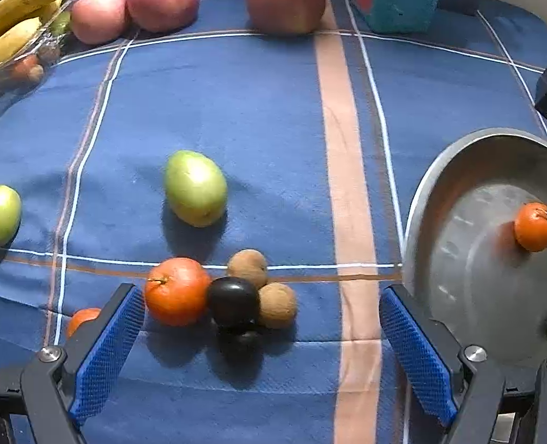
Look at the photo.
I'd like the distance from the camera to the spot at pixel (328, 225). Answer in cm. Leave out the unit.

20.4

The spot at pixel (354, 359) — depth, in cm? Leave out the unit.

17.6

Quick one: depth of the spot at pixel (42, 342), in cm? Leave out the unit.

17.7

